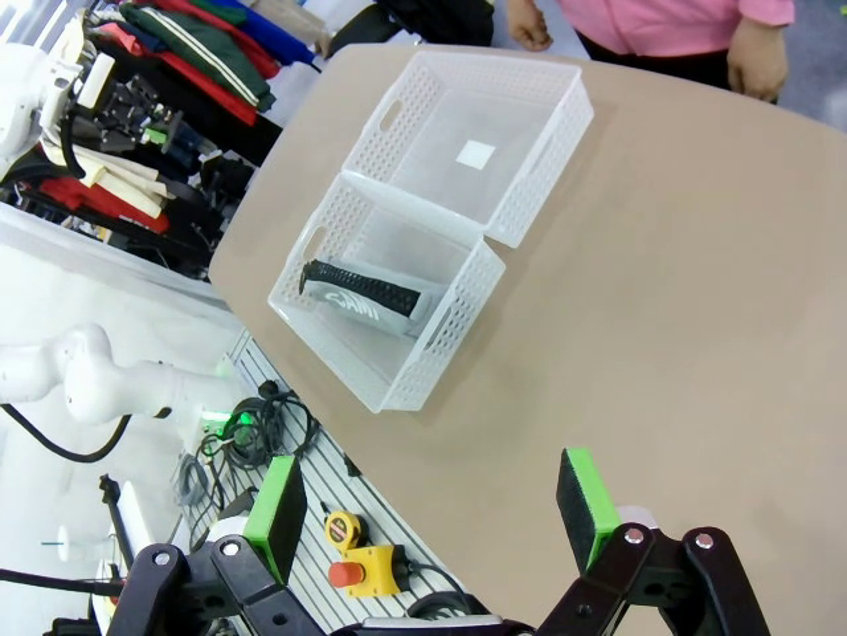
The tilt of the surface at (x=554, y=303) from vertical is 90°.
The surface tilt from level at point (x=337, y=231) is 82°.
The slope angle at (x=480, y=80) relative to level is 79°.
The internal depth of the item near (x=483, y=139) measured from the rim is 7.3 cm.
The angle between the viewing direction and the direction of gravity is 41°.
